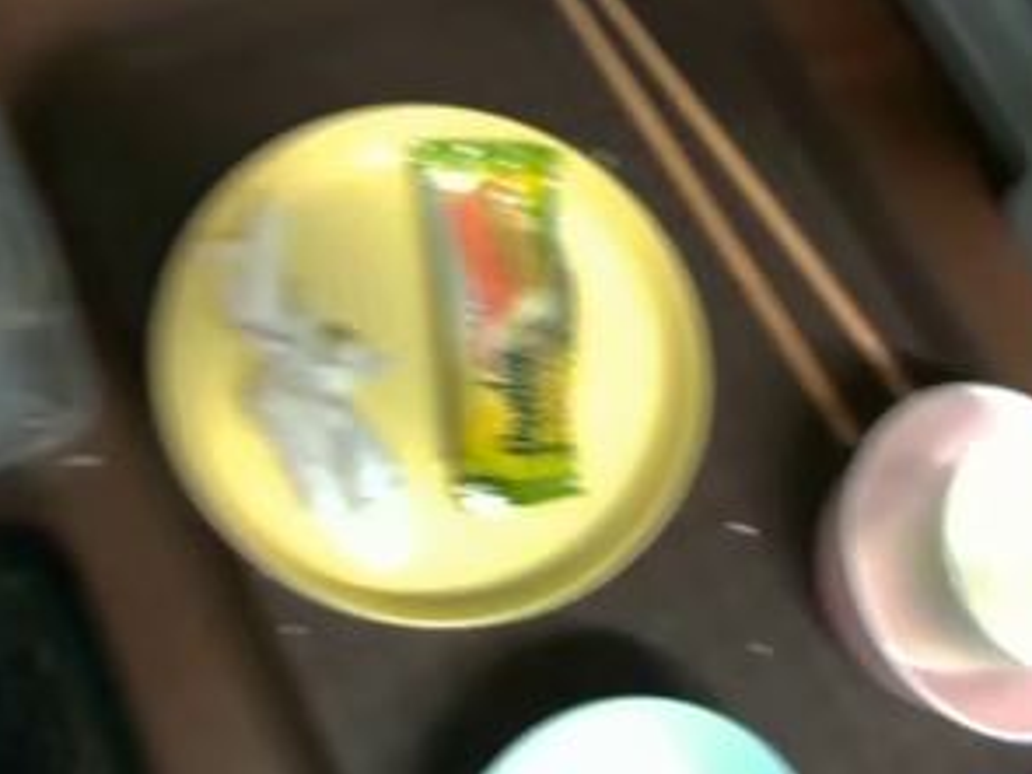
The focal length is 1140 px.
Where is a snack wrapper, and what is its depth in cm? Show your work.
Pixel: (488, 183)
Endpoints: (481, 141), (529, 502)
Apparent span = √((529 - 481)² + (502 - 141)²) = 364 px
Actual span ≈ 13.3 cm
Depth = focal length × actual span / apparent span = 1140 × 13.3 / 364 = 41.7 cm
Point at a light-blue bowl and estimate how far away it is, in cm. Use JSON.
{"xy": [620, 744], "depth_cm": 35.3}
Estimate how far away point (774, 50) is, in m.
0.492
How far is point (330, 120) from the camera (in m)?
0.427
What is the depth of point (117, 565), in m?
0.350
